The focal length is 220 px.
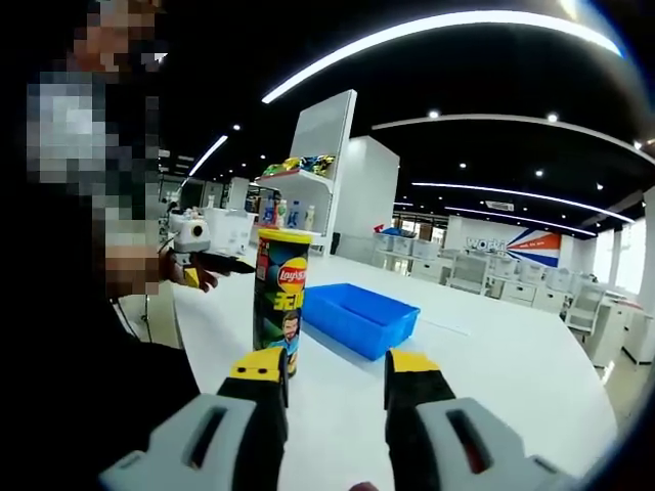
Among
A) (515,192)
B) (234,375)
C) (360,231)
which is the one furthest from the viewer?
(515,192)

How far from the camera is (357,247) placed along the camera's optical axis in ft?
8.712

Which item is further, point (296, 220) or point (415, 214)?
point (415, 214)

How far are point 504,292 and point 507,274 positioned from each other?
0.626 ft

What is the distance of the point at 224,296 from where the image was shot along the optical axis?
52.1 centimetres

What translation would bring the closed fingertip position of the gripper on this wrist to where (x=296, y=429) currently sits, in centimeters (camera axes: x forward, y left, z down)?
(5.0, 5.9, 15.1)

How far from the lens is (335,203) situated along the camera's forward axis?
4.884ft

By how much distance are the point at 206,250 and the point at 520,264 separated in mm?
2589

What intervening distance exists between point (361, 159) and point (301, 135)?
1.548 metres

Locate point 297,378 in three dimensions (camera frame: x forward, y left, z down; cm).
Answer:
(27.4, 6.1, 19.5)

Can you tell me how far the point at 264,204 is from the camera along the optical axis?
1488 millimetres

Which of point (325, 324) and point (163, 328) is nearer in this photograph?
point (325, 324)

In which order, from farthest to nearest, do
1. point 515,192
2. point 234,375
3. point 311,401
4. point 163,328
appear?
point 515,192
point 163,328
point 311,401
point 234,375

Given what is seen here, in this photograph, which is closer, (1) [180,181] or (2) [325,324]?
(2) [325,324]

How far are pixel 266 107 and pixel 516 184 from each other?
5.474 m

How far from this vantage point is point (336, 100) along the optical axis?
1.497 meters

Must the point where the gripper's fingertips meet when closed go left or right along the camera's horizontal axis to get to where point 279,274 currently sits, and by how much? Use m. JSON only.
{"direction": "left", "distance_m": 0.077}

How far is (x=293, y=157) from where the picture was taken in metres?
1.874

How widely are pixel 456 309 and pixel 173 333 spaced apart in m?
1.820

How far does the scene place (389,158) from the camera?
3664 millimetres

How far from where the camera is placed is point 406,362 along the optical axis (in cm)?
8.7

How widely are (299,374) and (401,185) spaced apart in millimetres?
5651

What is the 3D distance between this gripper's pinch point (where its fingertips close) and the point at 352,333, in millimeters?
274

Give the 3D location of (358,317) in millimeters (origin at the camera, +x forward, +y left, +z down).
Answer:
(368, -35, 124)

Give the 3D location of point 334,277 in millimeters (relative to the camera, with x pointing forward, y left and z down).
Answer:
(972, 21, 136)

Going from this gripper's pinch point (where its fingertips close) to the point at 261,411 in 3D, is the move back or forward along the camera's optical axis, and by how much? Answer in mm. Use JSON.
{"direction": "back", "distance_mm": 78}

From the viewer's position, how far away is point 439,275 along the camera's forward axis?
93.83 inches
